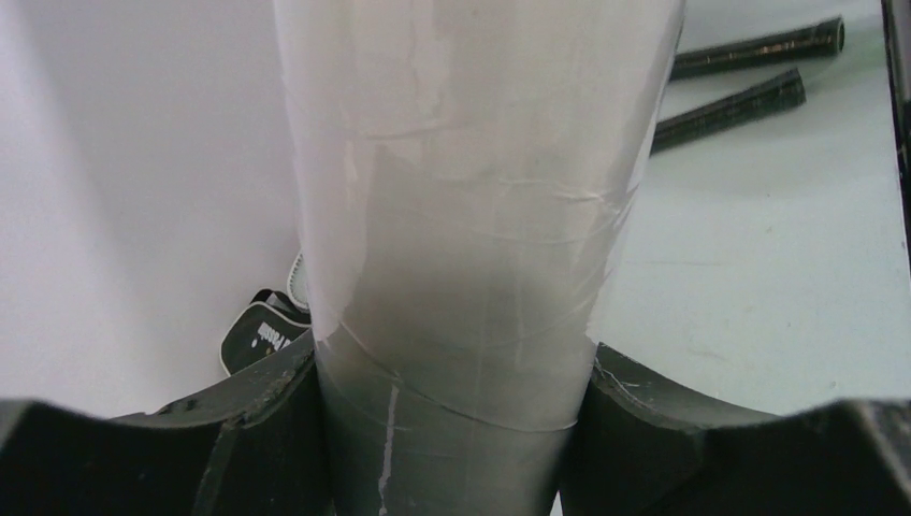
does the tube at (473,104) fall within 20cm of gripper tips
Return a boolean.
True
